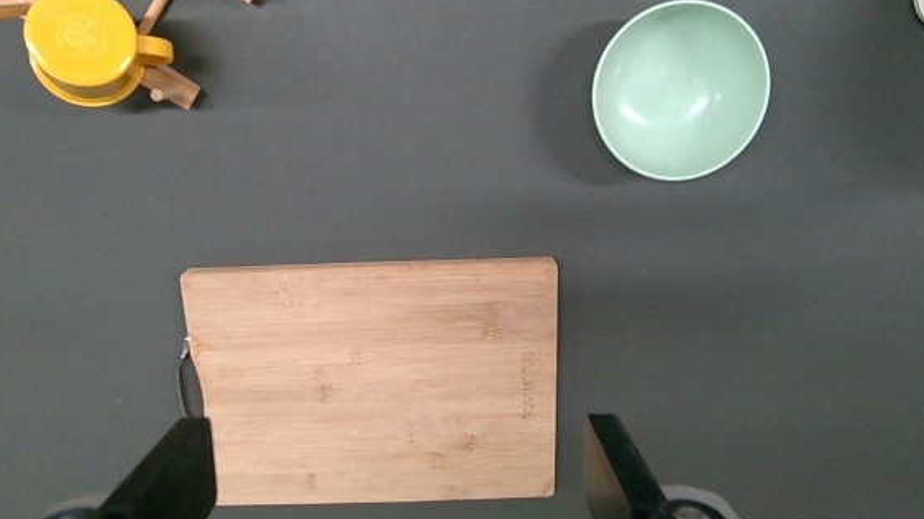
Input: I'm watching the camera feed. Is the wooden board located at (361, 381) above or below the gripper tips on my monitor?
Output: above
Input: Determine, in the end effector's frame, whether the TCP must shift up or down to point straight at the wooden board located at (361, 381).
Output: down
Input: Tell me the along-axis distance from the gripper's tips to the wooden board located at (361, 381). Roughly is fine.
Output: 408 millimetres
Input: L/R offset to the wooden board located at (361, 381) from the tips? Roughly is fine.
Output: left 63 millimetres
